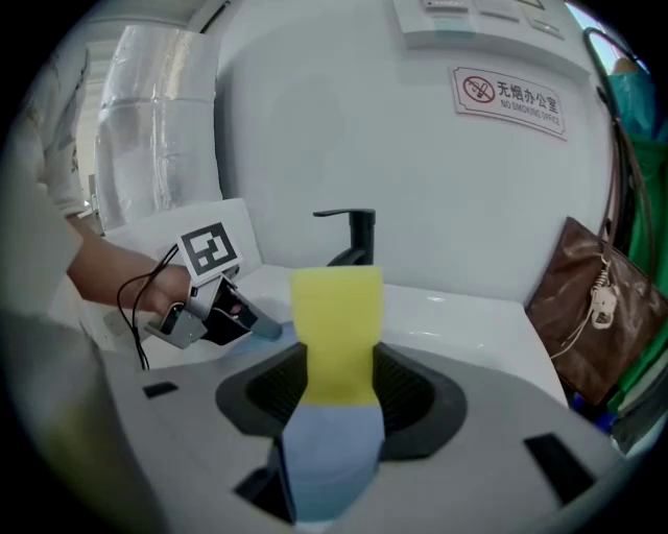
Q: Which of these is closer to the viewer: pixel column 379, row 314 or pixel column 392, row 141?
A: pixel column 379, row 314
Q: Where in the image do you see a yellow sponge, and how far from the camera (in centimeters)?
A: column 334, row 323, 10.5 cm
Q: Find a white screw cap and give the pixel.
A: I can't answer that: there isn't a white screw cap in the photo.
